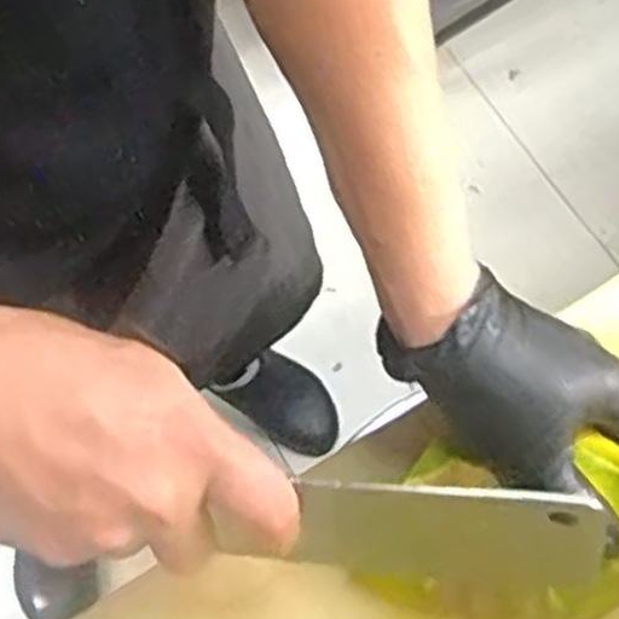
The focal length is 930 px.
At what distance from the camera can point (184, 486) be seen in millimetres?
357

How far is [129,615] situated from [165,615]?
17mm

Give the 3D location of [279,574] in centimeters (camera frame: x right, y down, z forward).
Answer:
(-1.5, 13.0, 47.8)

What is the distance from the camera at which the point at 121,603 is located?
1.535 ft

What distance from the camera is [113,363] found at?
358 millimetres

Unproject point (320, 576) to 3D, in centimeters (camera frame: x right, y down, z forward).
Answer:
(0.5, 13.0, 47.6)

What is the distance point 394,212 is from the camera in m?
0.396

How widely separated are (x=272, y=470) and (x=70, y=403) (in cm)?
8.3

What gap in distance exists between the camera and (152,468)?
35.3cm

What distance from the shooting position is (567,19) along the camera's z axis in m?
1.886

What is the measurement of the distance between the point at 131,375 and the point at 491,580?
20.3cm

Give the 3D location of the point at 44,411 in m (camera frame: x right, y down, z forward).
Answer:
(-0.098, 0.037, 0.346)

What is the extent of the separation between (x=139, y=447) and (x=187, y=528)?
45 millimetres

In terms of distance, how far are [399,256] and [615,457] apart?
0.141 meters

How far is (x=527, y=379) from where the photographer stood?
401 mm

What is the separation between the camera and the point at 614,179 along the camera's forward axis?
188.6 centimetres

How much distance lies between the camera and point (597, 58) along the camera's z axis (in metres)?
1.866
